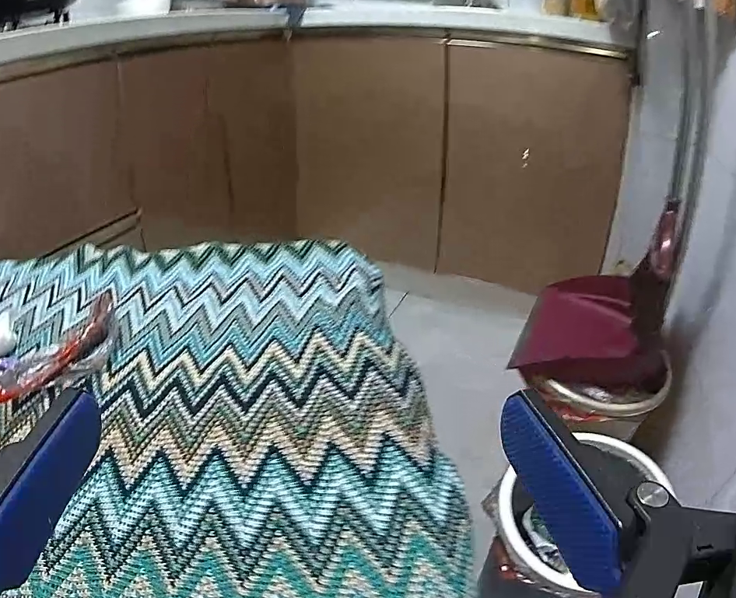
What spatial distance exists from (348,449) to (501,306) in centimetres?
107.1

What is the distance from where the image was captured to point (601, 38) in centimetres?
87.2

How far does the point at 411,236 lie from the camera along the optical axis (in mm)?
1347

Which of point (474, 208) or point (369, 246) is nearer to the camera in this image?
point (474, 208)

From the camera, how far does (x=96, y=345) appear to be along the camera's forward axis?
0.422 meters

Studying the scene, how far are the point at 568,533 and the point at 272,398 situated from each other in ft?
1.078

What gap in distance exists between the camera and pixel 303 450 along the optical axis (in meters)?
0.340

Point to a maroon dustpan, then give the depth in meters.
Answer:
[597,338], 0.727 meters

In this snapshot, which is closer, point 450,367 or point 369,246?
point 450,367

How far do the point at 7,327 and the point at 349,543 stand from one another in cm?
40.0

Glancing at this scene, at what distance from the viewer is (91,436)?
0.327 feet

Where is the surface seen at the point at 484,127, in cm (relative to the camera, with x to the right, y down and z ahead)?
(29.7, -41.3, 110.8)

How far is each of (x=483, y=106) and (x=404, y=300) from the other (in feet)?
1.965

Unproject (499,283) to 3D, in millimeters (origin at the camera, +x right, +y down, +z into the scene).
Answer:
(368, -38, 1302)

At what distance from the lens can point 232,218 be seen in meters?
1.169

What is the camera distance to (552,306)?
0.824 metres

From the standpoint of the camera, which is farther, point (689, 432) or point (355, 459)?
point (689, 432)

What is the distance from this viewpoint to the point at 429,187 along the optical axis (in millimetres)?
1249
